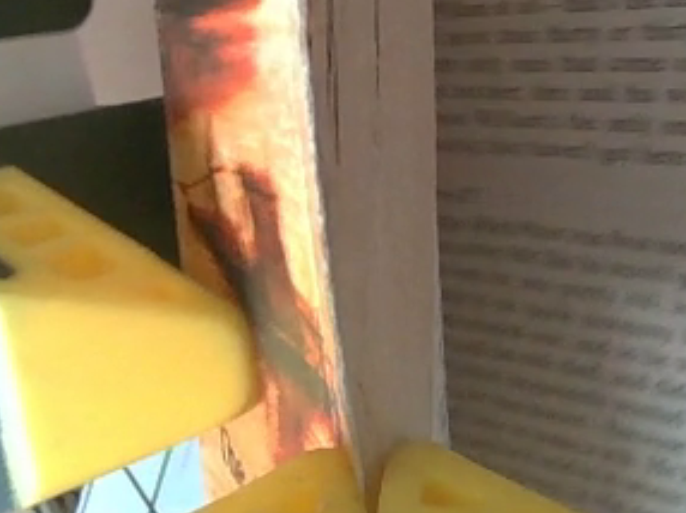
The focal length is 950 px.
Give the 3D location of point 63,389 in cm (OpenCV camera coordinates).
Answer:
(-3.9, 1.8, 13.3)

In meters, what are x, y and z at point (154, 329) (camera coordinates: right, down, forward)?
(-0.026, 0.010, 0.132)

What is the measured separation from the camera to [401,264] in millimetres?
96

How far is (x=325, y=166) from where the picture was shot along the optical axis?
0.090 meters

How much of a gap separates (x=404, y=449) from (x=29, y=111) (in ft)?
0.446

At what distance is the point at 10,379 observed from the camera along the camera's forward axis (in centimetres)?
13.2

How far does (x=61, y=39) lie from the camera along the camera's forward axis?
19.8 centimetres

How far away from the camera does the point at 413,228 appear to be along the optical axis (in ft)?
0.318

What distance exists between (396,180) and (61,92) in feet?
0.418

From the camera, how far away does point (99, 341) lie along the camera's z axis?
0.433ft

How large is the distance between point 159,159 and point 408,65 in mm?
128

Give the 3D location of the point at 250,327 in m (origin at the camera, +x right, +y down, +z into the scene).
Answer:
(-0.012, 0.009, 0.129)

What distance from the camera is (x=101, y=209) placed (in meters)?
0.204

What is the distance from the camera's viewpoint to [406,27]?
93mm

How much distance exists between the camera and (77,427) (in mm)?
135

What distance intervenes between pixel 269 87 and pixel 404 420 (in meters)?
0.036
